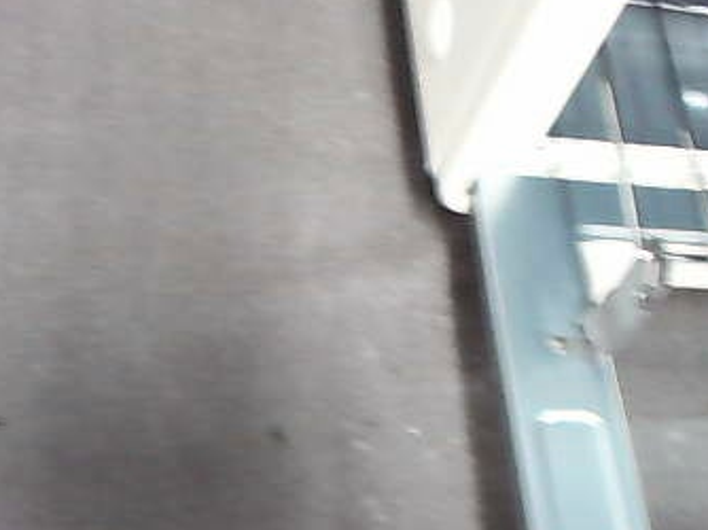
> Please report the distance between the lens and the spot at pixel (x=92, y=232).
The camera's distance to the spot at pixel (x=92, y=232) comes out to 11.5 in.
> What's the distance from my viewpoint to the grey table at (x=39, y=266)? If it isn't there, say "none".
By my estimate, the grey table at (x=39, y=266) is 11.2 in from the camera.
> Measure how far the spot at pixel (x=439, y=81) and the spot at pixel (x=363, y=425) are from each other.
From the spot at pixel (x=439, y=81) to the spot at pixel (x=363, y=425) it is 4.2 in.
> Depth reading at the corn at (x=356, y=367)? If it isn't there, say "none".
none
